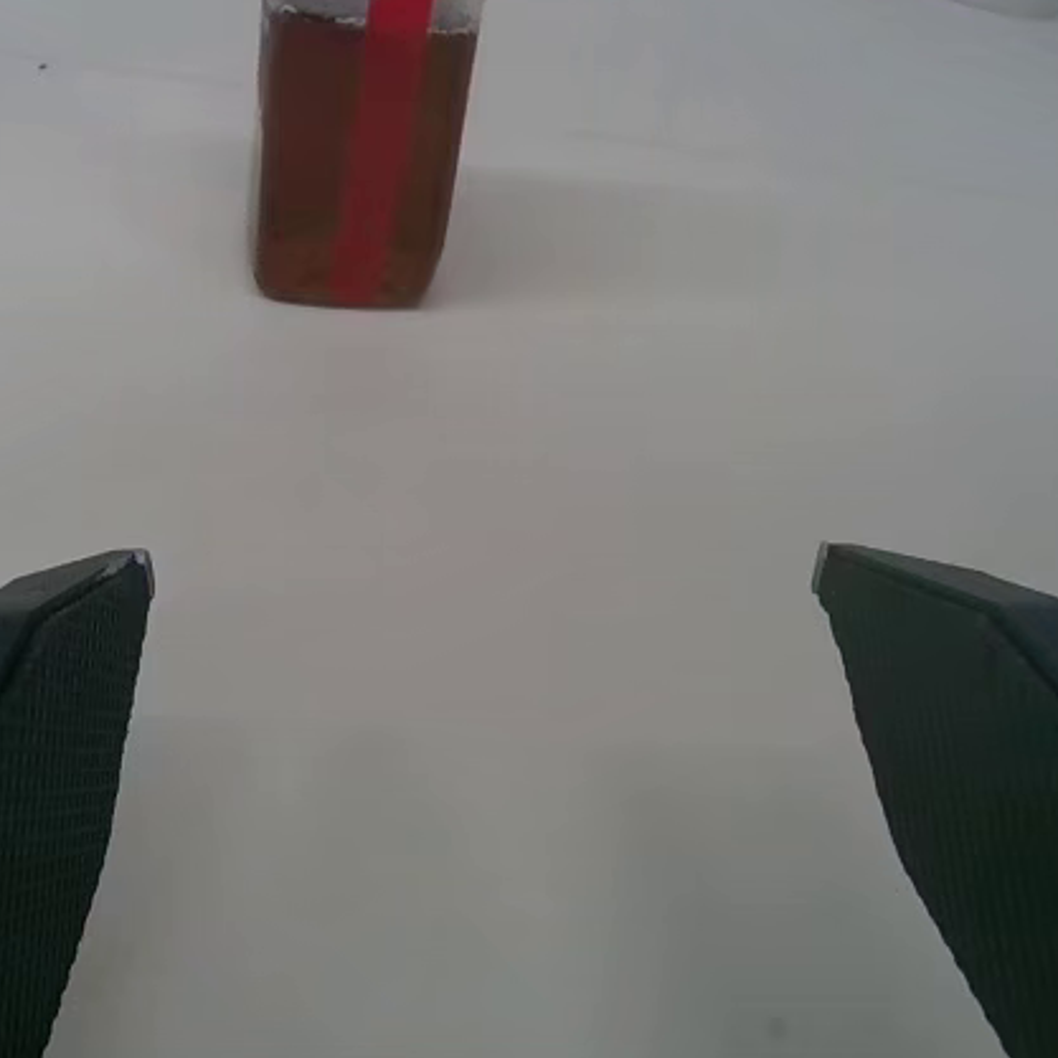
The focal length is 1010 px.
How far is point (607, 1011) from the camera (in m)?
0.11
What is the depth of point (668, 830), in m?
0.12
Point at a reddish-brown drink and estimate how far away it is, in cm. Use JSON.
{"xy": [318, 171], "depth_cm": 20.8}
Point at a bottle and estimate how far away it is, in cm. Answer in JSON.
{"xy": [369, 87], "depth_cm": 19.9}
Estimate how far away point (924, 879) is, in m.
0.08
